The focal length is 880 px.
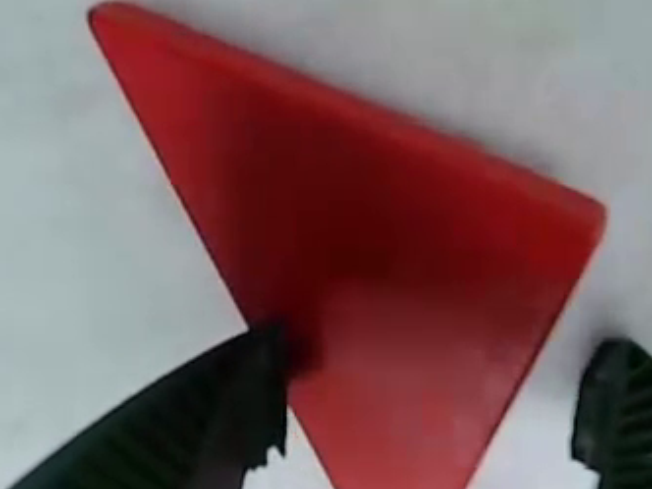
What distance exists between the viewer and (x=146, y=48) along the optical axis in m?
0.120

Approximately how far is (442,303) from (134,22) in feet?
0.192

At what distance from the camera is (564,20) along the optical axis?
0.351 ft

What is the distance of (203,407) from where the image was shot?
10.7 centimetres

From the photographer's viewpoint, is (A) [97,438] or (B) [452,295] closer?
(A) [97,438]

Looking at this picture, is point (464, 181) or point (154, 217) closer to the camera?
point (464, 181)

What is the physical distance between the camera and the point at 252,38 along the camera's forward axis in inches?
4.66

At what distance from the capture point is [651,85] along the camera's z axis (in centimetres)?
10.8

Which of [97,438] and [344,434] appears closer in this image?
[97,438]

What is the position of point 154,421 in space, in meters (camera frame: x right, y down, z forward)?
(-0.020, 0.020, 0.103)

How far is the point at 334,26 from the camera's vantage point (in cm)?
11.5

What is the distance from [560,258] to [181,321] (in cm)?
6.2

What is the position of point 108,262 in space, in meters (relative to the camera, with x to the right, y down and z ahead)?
(-0.035, 0.003, 0.143)

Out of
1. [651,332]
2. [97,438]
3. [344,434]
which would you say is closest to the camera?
[97,438]

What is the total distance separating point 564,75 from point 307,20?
0.110ft

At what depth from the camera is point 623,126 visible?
0.111 meters

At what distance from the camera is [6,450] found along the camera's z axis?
0.170 metres

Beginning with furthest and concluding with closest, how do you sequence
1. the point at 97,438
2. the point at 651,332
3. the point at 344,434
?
1. the point at 344,434
2. the point at 651,332
3. the point at 97,438

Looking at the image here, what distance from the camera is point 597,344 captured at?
0.418 feet

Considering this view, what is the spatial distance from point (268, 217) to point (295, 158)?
1.2 cm

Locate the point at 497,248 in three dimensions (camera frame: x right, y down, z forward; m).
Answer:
(0.023, 0.001, 0.121)

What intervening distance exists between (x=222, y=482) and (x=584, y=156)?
0.200 feet

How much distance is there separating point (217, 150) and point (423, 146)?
0.030 m
